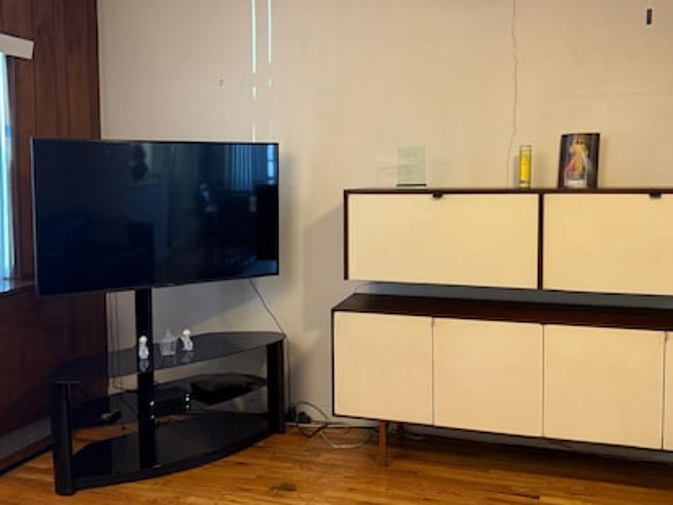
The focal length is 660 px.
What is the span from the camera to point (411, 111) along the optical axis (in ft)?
11.3

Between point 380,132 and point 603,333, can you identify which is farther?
point 380,132

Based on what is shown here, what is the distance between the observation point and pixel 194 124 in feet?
12.4

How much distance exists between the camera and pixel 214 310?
3.86m

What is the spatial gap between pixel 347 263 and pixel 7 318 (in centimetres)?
166

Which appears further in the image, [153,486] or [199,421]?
[199,421]

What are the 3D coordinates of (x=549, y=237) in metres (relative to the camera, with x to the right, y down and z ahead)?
(0.94, -0.07, 2.97)

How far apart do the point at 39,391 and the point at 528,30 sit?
10.0ft

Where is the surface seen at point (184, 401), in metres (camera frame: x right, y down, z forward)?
(-0.78, 0.76, 3.40)

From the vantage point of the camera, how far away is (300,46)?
3577mm

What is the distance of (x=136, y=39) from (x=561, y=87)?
2389 millimetres

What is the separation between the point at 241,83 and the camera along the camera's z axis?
145 inches

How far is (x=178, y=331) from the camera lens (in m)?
3.95

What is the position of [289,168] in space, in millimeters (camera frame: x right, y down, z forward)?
(-266, -471, 3670)

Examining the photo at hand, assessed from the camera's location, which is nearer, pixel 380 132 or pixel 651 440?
pixel 651 440

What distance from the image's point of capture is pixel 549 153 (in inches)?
129

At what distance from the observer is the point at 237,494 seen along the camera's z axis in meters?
2.95

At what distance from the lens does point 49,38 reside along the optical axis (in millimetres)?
3459

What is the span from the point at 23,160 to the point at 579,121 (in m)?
2.79

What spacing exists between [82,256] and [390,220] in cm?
143

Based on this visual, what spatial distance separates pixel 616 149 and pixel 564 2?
0.75 meters
